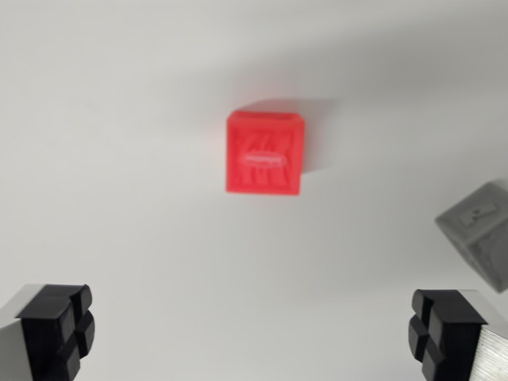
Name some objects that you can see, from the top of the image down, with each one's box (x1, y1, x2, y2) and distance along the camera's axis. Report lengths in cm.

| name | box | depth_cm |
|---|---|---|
| red cube | [226, 111, 305, 194] | 28.2 |
| gray cube | [436, 183, 508, 292] | 30.7 |

